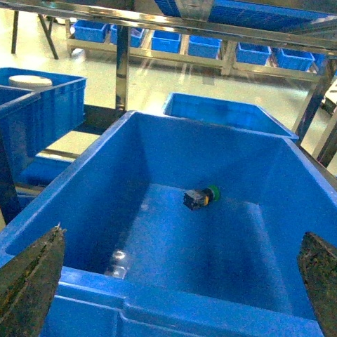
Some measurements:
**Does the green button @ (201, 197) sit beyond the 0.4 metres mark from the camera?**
Yes

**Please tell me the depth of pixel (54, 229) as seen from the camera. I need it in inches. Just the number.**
3.7

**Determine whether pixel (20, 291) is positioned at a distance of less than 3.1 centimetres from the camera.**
No

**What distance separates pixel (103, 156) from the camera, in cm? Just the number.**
43.3

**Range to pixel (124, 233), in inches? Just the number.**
20.0

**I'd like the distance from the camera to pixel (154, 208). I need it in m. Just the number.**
0.592

